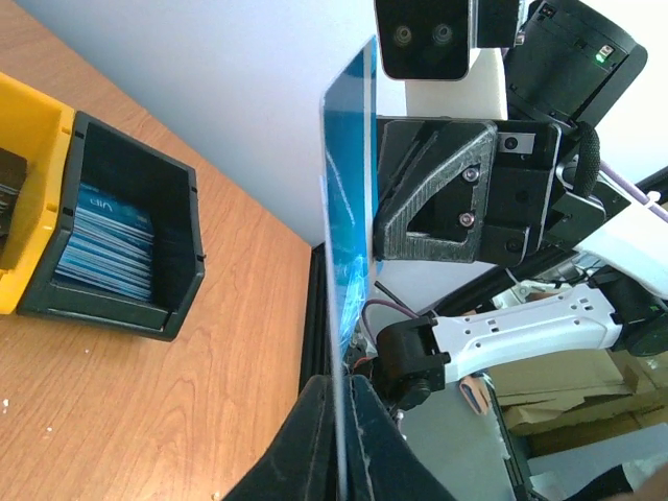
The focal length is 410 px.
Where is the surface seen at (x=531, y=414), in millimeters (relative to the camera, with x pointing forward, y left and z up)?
(2902, -1442, -1170)

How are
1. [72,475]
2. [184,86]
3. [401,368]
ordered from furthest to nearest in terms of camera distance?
[184,86]
[401,368]
[72,475]

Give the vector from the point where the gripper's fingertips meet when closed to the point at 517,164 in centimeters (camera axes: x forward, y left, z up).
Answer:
(9.9, -8.8, 7.7)

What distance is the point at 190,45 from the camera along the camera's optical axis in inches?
22.27

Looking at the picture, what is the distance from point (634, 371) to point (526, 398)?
0.70 metres

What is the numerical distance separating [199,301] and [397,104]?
0.40m

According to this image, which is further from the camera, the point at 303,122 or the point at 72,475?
the point at 303,122

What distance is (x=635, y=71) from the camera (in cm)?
23.5

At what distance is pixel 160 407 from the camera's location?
345 millimetres

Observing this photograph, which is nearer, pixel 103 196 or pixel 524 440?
pixel 103 196

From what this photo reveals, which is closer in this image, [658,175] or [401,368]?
[401,368]

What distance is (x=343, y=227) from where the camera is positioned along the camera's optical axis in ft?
0.37

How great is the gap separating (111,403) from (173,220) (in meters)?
0.18

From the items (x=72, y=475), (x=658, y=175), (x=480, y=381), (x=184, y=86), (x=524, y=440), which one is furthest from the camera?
(x=524, y=440)

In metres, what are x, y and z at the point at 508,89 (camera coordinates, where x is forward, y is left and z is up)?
(0.238, -0.105, 0.096)

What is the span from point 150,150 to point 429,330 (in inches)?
14.21

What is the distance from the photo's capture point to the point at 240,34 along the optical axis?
0.56 metres

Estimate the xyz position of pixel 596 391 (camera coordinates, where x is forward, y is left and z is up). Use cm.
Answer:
(276.2, -181.8, -95.9)

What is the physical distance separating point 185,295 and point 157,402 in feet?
0.30

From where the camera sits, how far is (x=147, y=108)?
615mm

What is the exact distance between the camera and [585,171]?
0.26 metres

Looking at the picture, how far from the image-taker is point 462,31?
17.0 cm

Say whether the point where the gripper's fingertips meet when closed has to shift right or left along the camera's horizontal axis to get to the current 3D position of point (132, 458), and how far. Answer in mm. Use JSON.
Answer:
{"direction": "left", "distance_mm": 152}

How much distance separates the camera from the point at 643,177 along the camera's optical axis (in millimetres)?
669

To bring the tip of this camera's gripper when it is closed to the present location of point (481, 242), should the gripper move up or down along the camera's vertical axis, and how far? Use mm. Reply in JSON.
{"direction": "up", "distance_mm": 39}

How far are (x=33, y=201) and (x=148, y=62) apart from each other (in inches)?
14.37

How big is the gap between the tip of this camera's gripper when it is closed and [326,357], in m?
0.47
